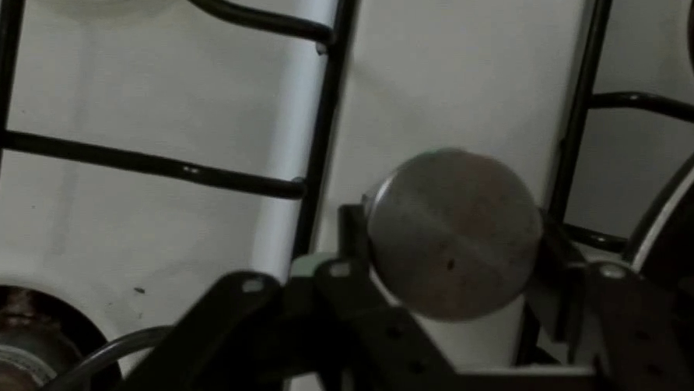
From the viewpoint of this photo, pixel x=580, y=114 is 24.8 centimetres away.
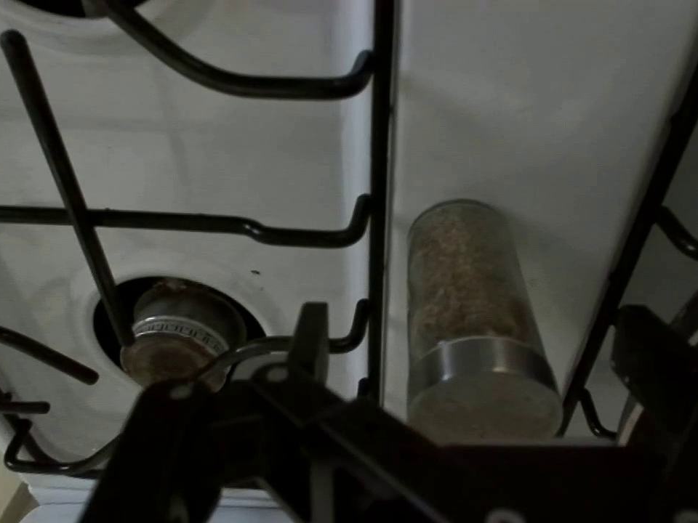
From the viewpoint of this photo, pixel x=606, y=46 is 17.3 centimetres away.
